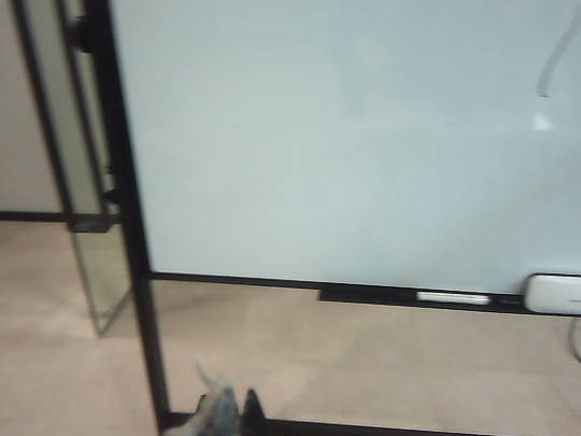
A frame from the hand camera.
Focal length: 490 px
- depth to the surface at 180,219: 80 cm
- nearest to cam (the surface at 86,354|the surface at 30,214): the surface at 86,354
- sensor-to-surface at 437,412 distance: 143 cm
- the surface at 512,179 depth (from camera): 71 cm
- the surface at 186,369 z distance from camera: 160 cm
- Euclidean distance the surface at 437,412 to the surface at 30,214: 213 cm
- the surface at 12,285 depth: 204 cm
